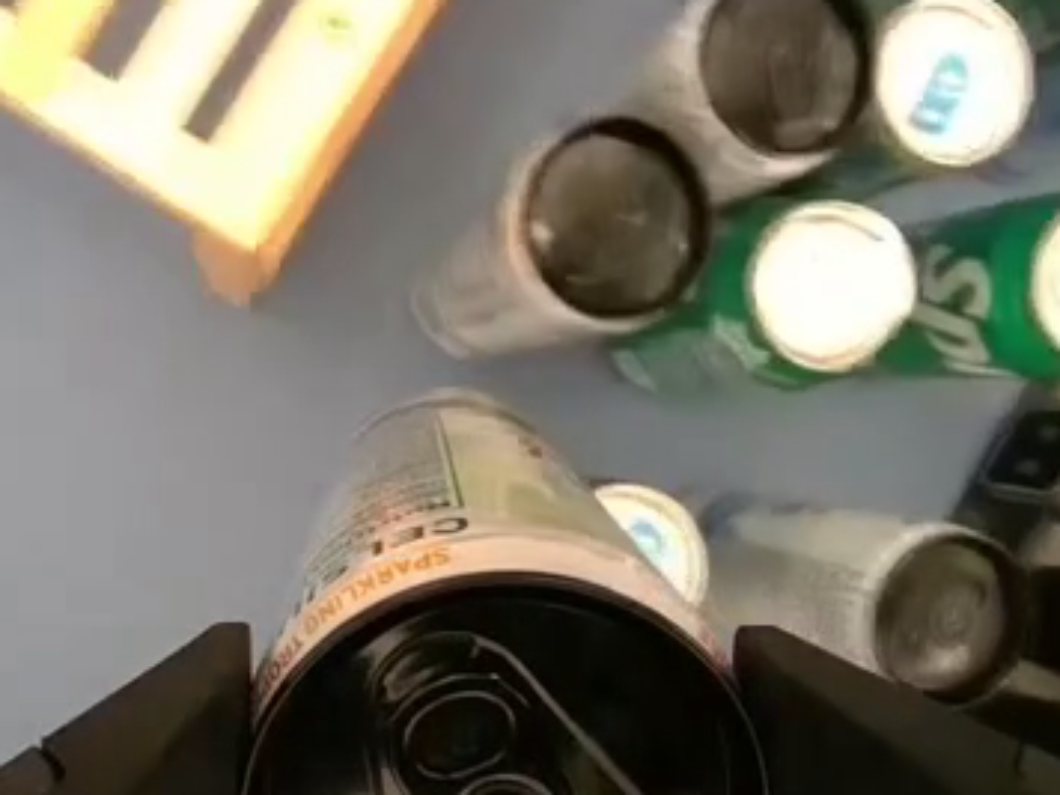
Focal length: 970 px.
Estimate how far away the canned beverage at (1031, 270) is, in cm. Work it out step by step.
Real size ~ 6.2 cm
Endpoints: (1025, 375), (1036, 197)
Size in pixels = sqrt((1036 - 1025)**2 + (375 - 197)**2) = 178 px
Depth = focal length * real size / size in pixels = 970 * 6.2 / 178 = 33.8 cm
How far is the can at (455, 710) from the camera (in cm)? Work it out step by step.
Real size ~ 4.9 cm
Endpoints: (257, 710), (739, 710)
Size in pixels = 739 - 257 = 482 px
Depth = focal length * real size / size in pixels = 970 * 4.9 / 482 = 9.9 cm
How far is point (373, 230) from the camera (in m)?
0.396
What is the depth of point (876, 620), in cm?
29.2
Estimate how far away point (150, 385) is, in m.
0.377
